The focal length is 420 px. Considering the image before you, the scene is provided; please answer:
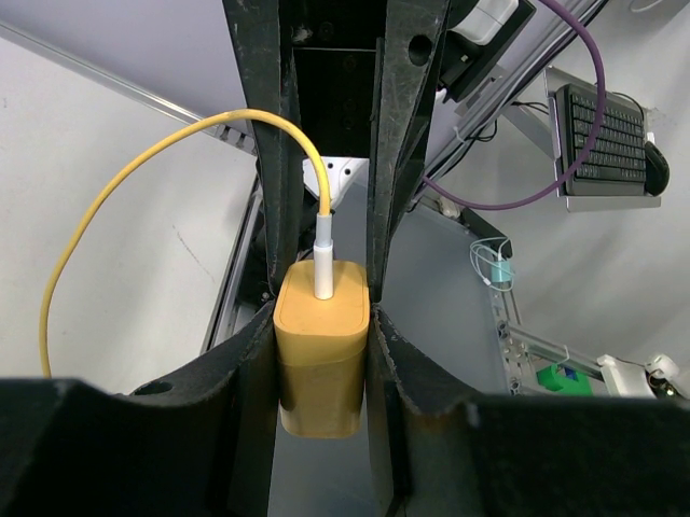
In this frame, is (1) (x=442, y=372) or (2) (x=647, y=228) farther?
(2) (x=647, y=228)

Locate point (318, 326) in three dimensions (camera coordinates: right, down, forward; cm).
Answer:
(-0.7, 1.8, 11.6)

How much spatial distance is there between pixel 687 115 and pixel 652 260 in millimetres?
493

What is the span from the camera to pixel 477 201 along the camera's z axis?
1025 mm

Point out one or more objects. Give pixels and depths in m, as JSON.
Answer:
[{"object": "yellow charger", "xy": [319, 372], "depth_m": 0.119}]

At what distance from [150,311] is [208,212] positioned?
0.183 meters

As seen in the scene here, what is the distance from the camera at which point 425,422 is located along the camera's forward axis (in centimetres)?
4.3

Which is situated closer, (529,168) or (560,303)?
(529,168)

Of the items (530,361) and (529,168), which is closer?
(530,361)

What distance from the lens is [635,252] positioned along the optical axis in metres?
1.146

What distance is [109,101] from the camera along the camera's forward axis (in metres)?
0.637

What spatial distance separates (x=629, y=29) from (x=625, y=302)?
885 millimetres

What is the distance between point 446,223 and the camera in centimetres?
93.3

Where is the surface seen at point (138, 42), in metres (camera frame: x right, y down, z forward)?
(-0.334, -0.357, 0.681)

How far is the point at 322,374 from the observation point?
0.120 metres

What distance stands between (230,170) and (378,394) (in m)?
0.655

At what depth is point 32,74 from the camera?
594mm

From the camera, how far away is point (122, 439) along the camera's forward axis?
0.138 feet
